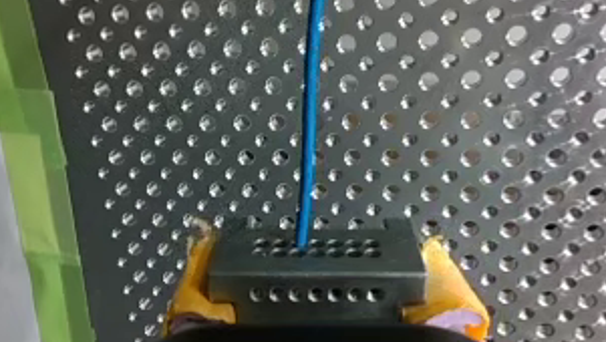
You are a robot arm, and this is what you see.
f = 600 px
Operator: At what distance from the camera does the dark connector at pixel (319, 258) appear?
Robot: 5.0 in
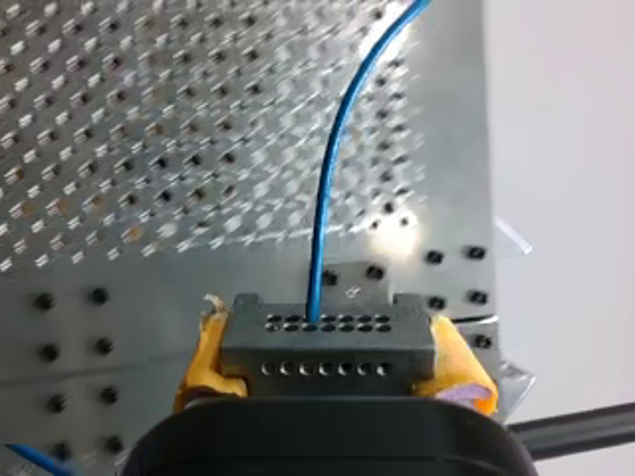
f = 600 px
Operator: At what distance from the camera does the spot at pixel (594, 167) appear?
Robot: 17.4 in
